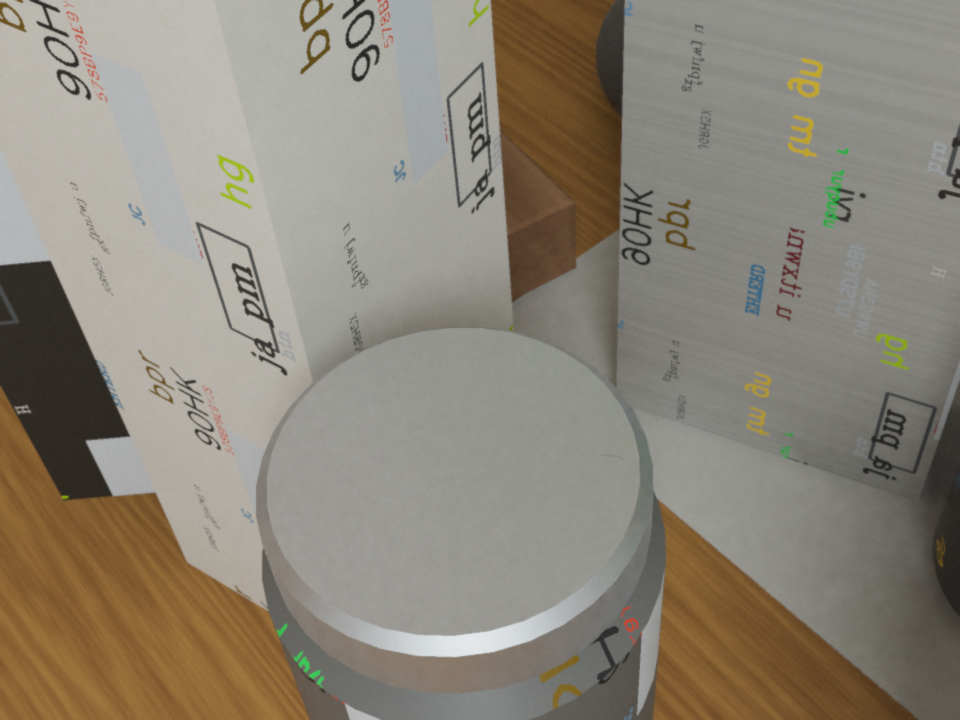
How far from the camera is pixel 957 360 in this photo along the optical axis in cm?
31.3

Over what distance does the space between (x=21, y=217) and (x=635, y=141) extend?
0.465 ft

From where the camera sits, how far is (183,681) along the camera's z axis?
339mm

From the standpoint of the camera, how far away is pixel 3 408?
40.3 centimetres

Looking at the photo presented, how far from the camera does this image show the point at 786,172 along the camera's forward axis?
29.5 cm

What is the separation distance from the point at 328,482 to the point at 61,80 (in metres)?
0.08

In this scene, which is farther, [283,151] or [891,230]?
[891,230]

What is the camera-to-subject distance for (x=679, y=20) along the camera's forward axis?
278 millimetres

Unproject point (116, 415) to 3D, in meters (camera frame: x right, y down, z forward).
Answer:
(-0.097, 0.015, 0.349)

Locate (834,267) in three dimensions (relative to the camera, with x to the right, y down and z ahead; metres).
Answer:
(0.084, -0.022, 0.309)

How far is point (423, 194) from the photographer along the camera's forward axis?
0.809 feet

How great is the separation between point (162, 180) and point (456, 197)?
0.204 ft

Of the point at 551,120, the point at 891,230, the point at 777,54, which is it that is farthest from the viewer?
the point at 551,120

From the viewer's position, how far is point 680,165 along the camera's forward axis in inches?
12.12

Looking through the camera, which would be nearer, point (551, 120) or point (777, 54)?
point (777, 54)

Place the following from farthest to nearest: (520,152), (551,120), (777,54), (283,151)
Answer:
(551,120) → (520,152) → (777,54) → (283,151)

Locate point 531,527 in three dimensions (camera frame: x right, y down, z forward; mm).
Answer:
(7, 24, 185)

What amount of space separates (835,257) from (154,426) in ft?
0.54

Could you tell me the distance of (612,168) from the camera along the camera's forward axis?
1.491 feet

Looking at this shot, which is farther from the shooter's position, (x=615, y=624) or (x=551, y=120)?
(x=551, y=120)

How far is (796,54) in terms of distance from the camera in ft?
0.89

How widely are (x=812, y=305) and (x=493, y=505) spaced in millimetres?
160

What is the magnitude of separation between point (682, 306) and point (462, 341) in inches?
5.78
